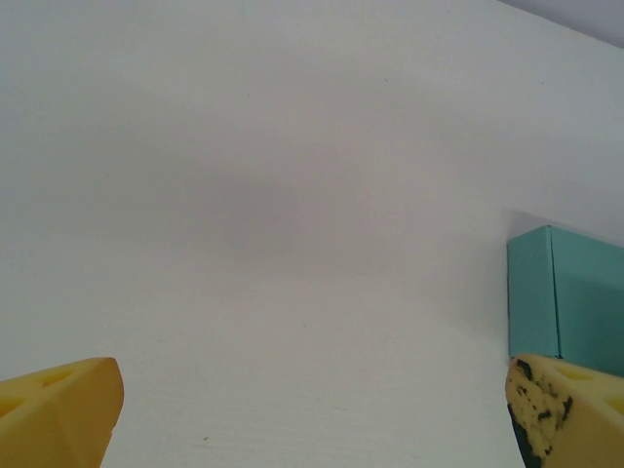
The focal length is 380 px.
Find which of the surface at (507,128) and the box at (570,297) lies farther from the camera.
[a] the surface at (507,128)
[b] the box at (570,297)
[a] the surface at (507,128)

